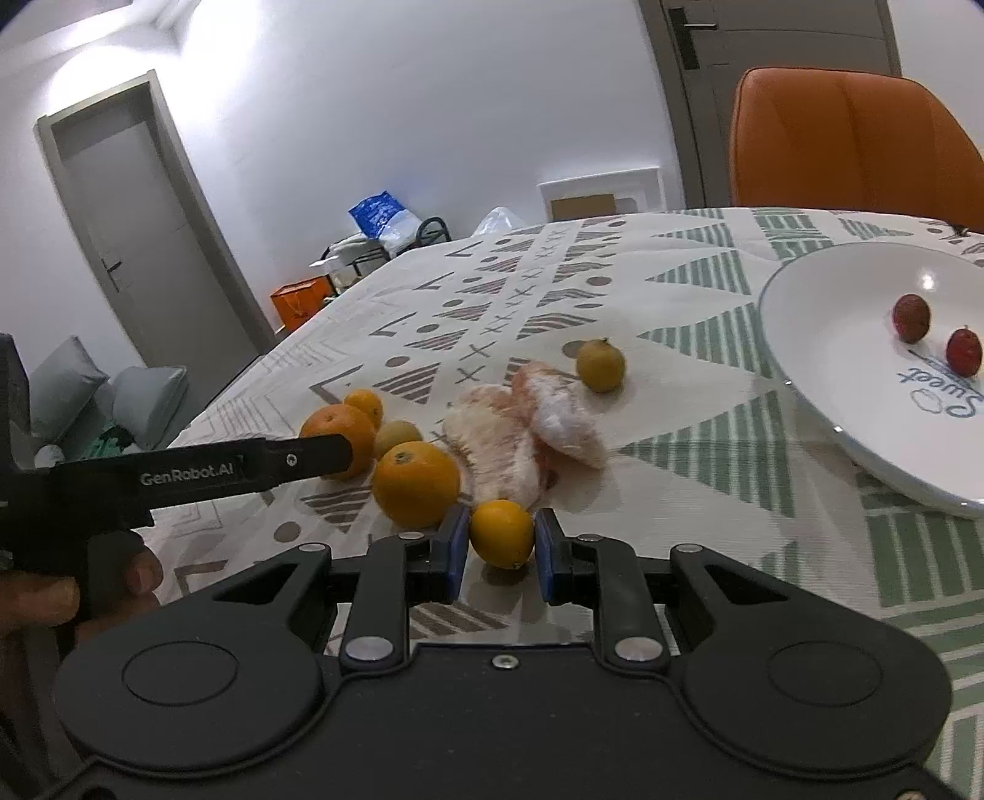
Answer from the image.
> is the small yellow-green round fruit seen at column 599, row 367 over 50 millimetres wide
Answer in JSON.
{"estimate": false}
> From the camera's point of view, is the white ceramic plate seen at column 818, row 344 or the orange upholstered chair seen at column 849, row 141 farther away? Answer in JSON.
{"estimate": "orange upholstered chair"}
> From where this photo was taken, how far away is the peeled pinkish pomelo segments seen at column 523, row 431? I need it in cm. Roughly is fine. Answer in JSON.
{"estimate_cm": 20}
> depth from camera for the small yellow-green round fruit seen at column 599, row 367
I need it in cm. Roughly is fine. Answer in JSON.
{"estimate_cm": 22}
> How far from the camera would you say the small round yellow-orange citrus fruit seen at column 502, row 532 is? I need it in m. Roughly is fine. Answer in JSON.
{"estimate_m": 0.12}
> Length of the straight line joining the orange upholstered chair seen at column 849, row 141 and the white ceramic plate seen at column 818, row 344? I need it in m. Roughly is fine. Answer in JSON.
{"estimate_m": 0.56}
